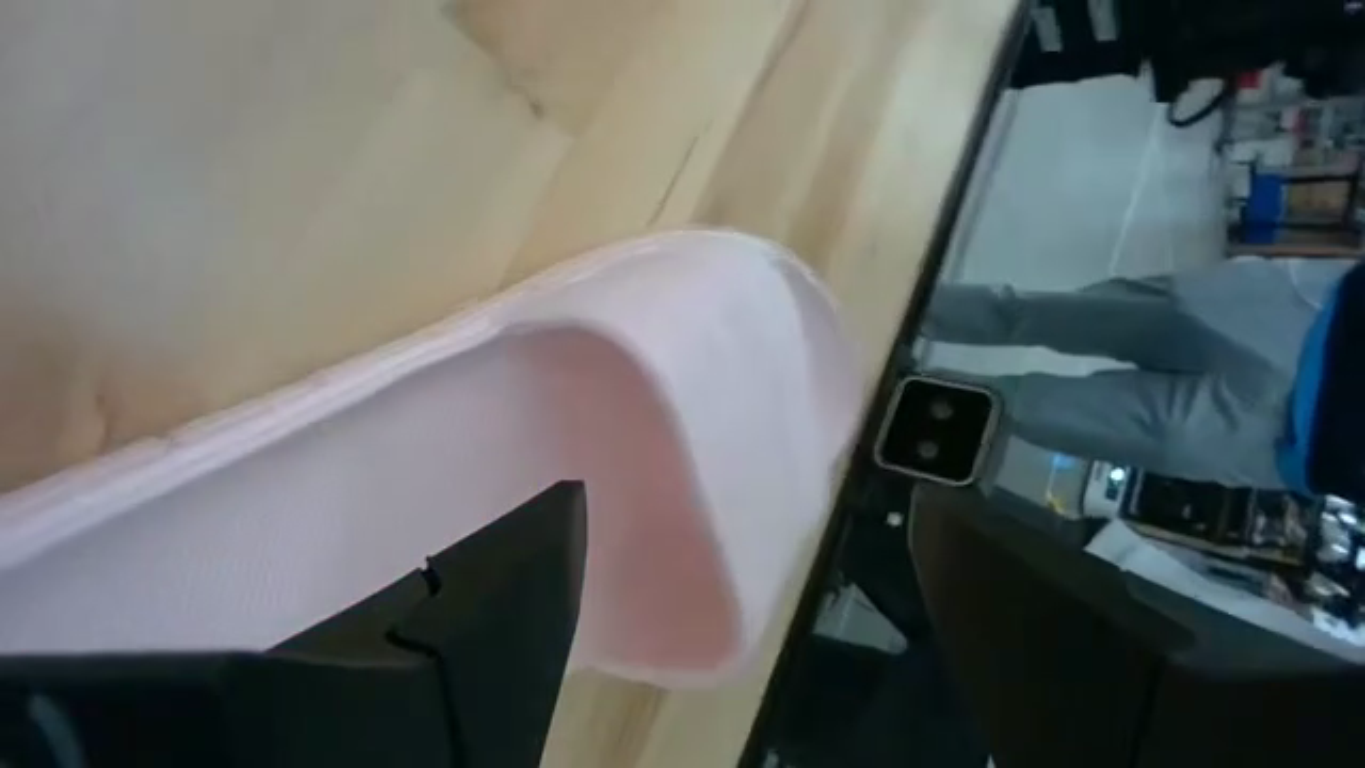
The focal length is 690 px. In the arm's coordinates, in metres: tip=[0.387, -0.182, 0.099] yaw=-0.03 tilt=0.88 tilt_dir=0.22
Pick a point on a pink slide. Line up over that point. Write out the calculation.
Pink slide: at (647, 376)
Where the gripper would land: (517, 450)
Gap right in the picture ≈ 0.009 m
Gap up in the picture ≈ 0.018 m
Picture right, in the arm's axes = (cos(yaw), sin(yaw)) = (cos(-0.03), sin(-0.03)) = (1.000, -0.030)
Picture up, in the arm's axes = (-sin(yaw), cos(yaw)) = (0.030, 1.000)
Move = gap right × picture right + gap up × picture up = 0.009 × (1.000, -0.030) + 0.018 × (0.030, 1.000) = (0.010, 0.018) m
Target = tip + move = (0.387, -0.182) + (0.010, 0.018) = (0.397, -0.164) m
Length of the move = √(0.010² + 0.018²) = 0.021 m
Lined up already (within 0.02 m)? 0.021 ≥ 0.02, so no
